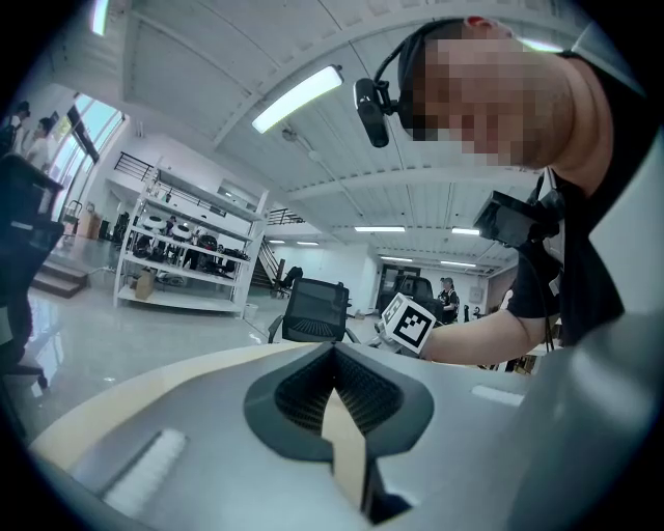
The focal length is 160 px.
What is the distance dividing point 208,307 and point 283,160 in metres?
2.896

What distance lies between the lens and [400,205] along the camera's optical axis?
10.172 feet

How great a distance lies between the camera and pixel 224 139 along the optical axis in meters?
2.126

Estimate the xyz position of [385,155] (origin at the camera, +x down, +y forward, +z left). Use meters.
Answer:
(-1.619, 1.970, -0.798)

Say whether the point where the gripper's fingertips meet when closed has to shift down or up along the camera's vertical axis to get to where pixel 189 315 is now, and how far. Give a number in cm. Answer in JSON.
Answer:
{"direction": "down", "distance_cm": 63.7}

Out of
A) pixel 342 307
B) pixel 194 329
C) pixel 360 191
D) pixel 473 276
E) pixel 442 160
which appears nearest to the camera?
pixel 342 307

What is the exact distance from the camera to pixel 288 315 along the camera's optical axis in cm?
114.8

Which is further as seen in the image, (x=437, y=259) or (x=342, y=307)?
(x=437, y=259)

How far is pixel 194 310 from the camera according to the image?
181.3 centimetres

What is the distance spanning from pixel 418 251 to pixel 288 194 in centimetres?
426.8

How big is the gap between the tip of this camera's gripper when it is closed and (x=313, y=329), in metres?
1.146

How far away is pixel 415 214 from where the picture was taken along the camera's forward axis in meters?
3.210

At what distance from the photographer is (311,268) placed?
5.119 metres

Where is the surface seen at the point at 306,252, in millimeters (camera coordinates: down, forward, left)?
(-414, 5344, 851)

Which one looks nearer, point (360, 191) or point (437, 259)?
point (360, 191)

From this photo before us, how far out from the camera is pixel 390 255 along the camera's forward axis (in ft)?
15.658

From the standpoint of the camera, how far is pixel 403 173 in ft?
6.916

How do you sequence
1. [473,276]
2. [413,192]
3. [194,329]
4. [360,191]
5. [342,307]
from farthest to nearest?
[473,276] > [360,191] > [413,192] > [194,329] > [342,307]

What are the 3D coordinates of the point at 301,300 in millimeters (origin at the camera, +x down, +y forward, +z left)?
(283, 1208, 236)

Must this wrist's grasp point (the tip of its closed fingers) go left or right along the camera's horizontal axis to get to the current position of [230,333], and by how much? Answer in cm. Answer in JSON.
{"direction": "left", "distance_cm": 125.5}

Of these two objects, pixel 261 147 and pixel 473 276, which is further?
pixel 473 276

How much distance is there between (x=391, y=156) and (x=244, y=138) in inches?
99.07

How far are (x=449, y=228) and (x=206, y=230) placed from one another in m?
5.020

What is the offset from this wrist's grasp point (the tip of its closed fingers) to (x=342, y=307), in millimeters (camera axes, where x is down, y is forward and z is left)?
(300, 1146, -87)

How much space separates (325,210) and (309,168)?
1.619 meters

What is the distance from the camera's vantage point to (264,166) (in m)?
2.867

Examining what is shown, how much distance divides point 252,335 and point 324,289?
4.278 ft
